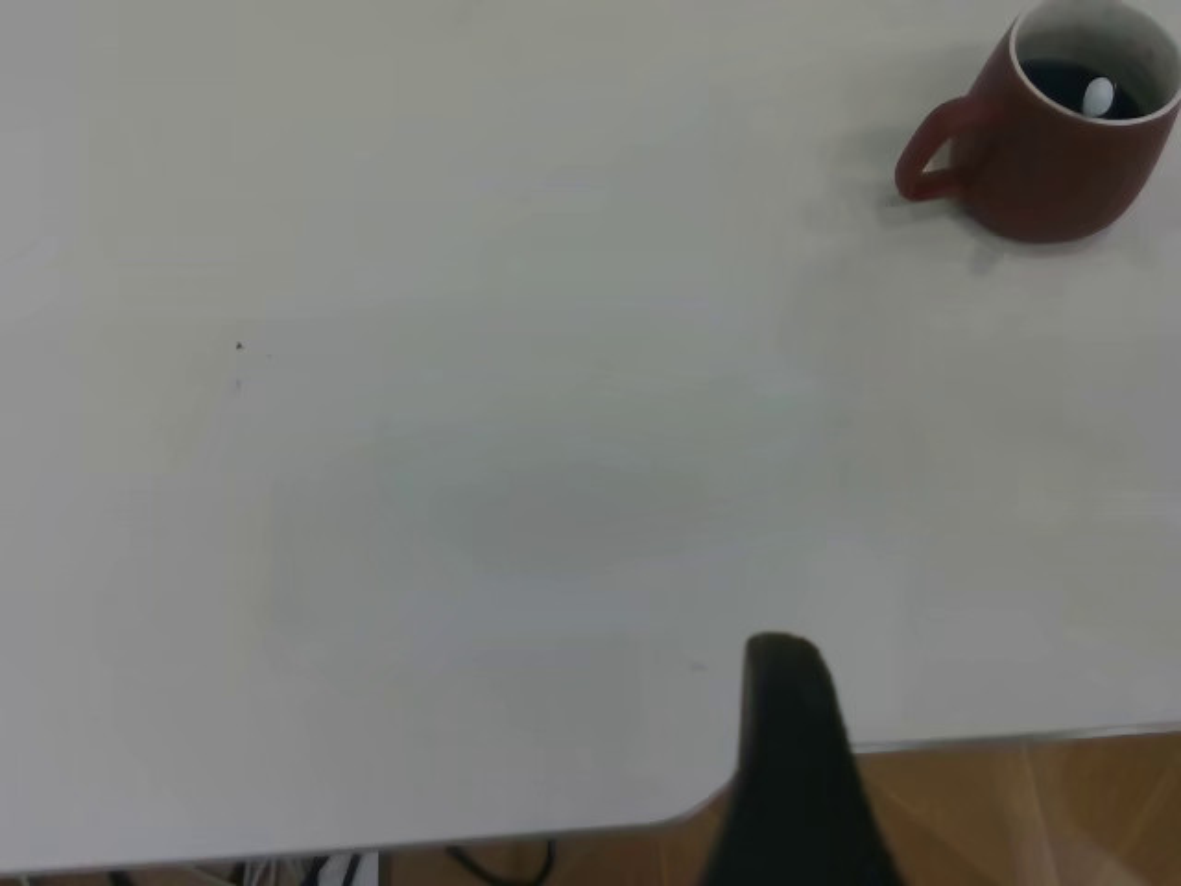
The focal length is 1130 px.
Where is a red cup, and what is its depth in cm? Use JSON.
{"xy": [1056, 159], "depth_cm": 52.8}
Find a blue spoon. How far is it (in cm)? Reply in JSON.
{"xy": [1097, 95], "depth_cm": 56.3}
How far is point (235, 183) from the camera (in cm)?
58.9
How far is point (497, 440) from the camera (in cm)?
52.4
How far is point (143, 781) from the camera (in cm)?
45.6
